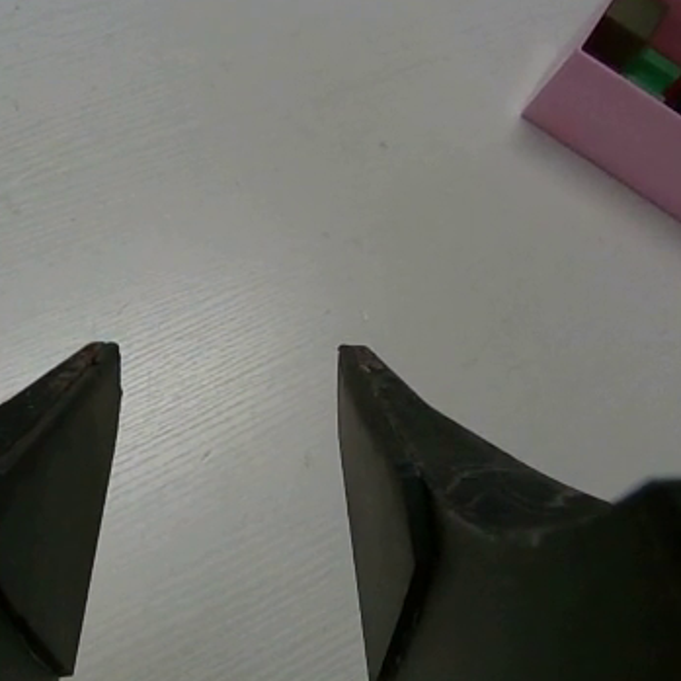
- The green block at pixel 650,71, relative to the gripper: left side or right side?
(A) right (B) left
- A
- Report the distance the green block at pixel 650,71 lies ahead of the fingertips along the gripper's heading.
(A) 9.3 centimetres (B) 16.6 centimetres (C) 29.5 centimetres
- C
